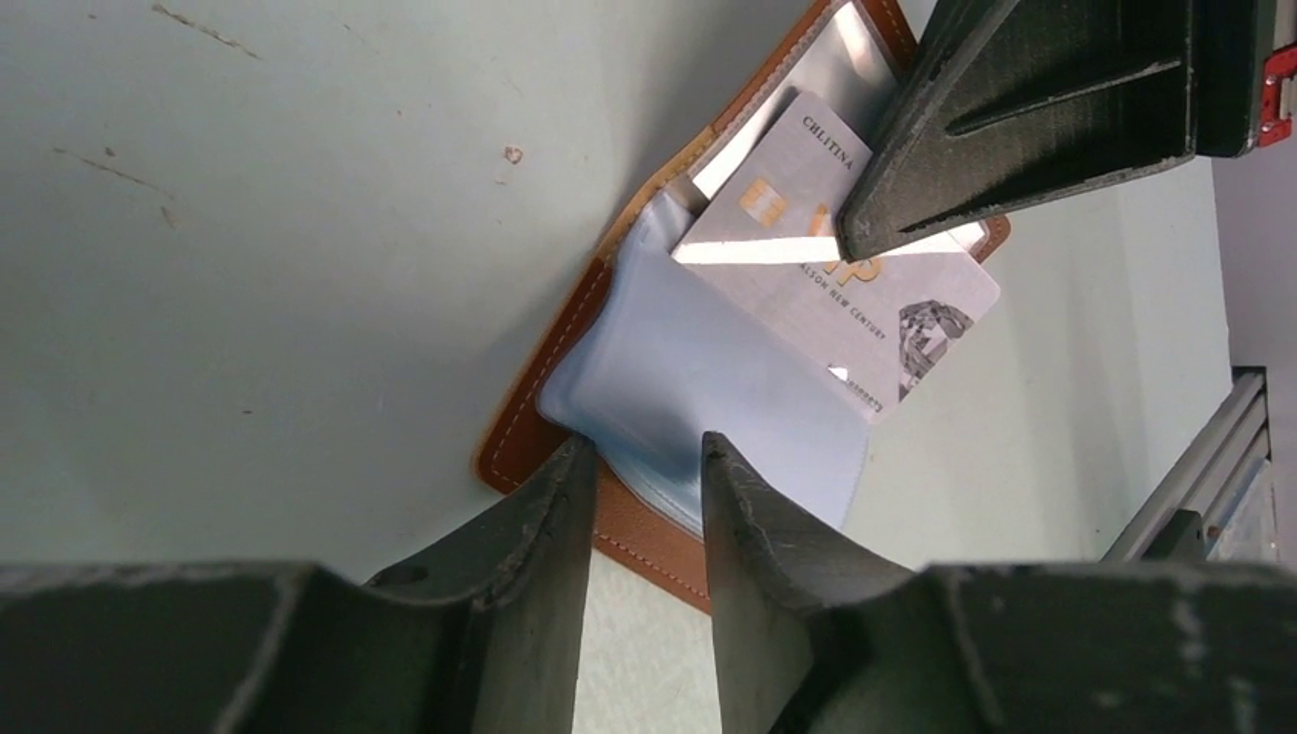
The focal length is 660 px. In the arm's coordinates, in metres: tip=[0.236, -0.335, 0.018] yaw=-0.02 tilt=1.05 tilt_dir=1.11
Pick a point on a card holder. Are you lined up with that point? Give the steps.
Card holder: pixel (641, 539)
Spot straight below the gripper: (644, 447)
Offset right in the image ≈ 0.008 m
Offset up in the image ≈ -0.025 m
Image right, in the arm's axes = (cos(yaw), sin(yaw)) = (cos(-0.02), sin(-0.02)) = (1.000, -0.020)
Image up, in the arm's axes = (-sin(yaw), cos(yaw)) = (0.020, 1.000)
Move = offset right × image right + offset up × image up = 0.008 × (1.000, -0.020) + (-0.025) × (0.020, 1.000) = (0.007, -0.025) m
Goal = tip + move = (0.236, -0.335) + (0.007, -0.025) = (0.243, -0.360) m
Length of the move = √(0.007² + (-0.025)²) = 0.026 m
Lined up (within 0.02 m)? 0.026 ≥ 0.02, so no
